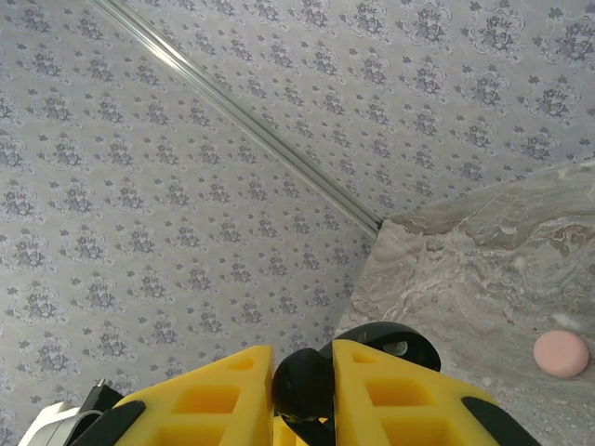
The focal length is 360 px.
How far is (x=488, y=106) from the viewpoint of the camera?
1.797 feet

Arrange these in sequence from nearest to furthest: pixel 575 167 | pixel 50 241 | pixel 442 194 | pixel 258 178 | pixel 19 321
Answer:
pixel 575 167 → pixel 19 321 → pixel 50 241 → pixel 442 194 → pixel 258 178

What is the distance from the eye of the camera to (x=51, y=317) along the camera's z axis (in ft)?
1.930

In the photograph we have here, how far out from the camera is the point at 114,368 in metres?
0.618

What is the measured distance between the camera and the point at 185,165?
2.458 feet

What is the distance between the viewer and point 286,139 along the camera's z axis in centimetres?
84.7

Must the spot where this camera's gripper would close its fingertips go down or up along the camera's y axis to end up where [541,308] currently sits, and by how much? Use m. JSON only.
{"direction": "down", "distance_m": 0.069}

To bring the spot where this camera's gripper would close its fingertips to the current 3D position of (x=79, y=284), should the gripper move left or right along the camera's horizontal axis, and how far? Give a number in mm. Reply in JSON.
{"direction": "left", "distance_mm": 376}

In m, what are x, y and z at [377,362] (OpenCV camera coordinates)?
(0.017, 0.030, 0.078)

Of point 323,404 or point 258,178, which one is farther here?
point 258,178

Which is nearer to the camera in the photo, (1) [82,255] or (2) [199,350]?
(1) [82,255]

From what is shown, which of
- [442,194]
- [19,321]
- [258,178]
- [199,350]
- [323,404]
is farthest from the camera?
[258,178]

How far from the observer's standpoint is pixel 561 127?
522 millimetres

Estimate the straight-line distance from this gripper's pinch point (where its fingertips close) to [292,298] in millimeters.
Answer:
729

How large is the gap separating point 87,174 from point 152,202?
120 mm

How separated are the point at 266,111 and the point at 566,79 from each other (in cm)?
54.1

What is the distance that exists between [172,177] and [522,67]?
620 millimetres

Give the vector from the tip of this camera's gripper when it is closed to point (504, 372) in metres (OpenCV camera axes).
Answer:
(0.244, 0.142, 0.335)

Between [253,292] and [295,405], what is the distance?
2.301 feet

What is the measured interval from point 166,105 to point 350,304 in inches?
22.52

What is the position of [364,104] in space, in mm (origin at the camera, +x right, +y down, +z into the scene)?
(120, -216, 659)

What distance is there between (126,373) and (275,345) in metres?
0.288

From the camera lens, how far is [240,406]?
6.2cm

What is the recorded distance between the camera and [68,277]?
611 millimetres

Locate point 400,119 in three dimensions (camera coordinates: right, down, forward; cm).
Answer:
(18.2, -18.6, 64.8)

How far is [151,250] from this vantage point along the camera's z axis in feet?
2.247

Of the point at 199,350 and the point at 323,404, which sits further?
the point at 199,350
